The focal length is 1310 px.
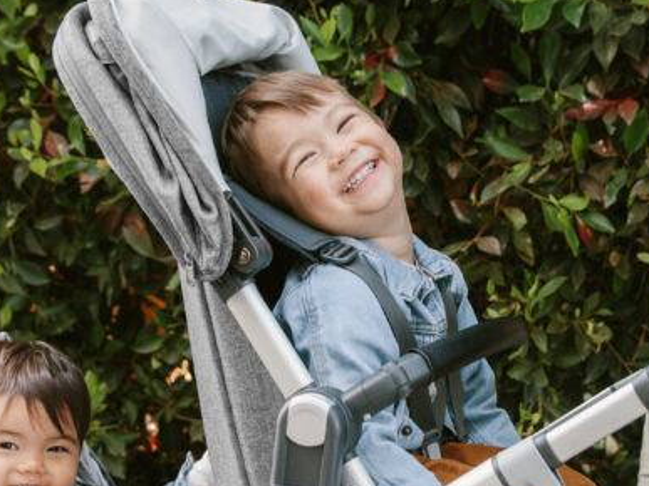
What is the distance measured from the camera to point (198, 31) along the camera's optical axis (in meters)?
2.34

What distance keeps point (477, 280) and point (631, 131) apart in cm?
55

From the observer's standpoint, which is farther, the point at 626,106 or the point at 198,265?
the point at 626,106

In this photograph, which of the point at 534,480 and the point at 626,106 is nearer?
the point at 534,480

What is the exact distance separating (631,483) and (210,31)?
5.64 ft

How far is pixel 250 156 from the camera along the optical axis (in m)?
2.35

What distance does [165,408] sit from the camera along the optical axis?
385cm

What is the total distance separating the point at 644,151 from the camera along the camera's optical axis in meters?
3.11

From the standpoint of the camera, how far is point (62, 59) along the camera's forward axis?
85.6 inches

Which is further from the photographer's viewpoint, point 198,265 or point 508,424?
point 508,424

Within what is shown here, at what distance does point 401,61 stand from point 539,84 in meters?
0.34

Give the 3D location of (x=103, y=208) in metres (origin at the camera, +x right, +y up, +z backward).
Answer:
(-0.59, 0.09, -3.63)

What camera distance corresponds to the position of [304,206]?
2317 millimetres

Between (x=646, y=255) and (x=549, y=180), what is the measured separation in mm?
324

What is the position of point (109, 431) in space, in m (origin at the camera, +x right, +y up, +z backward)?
(-0.60, -0.53, -3.74)

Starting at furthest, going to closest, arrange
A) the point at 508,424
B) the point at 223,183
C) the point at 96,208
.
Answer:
the point at 96,208, the point at 508,424, the point at 223,183

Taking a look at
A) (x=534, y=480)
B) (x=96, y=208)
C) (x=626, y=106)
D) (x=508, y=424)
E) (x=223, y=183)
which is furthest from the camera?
(x=96, y=208)

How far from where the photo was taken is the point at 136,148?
2.08 meters

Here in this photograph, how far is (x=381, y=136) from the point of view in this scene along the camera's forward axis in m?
2.38

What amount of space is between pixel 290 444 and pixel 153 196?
0.46 meters

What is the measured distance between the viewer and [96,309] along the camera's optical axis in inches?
152

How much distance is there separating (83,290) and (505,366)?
1.31 m

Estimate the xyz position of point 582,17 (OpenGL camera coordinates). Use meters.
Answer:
(0.61, 0.53, -3.07)
